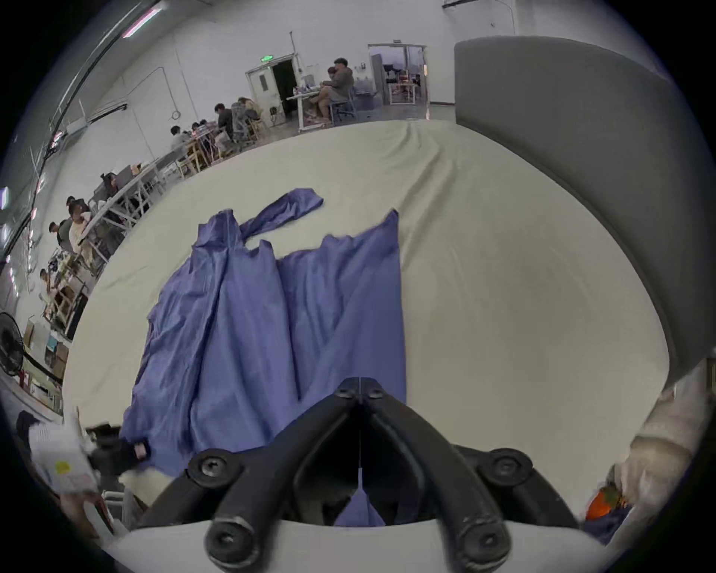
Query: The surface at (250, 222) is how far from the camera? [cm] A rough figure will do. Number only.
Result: 38
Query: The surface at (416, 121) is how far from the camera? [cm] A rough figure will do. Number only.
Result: 87
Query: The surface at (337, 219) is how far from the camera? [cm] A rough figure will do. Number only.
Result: 36
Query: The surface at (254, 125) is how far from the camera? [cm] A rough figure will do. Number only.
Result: 355
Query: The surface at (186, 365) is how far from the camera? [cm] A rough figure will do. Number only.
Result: 22
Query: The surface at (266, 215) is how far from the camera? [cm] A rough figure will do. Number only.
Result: 38
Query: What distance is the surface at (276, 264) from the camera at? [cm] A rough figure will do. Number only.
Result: 30
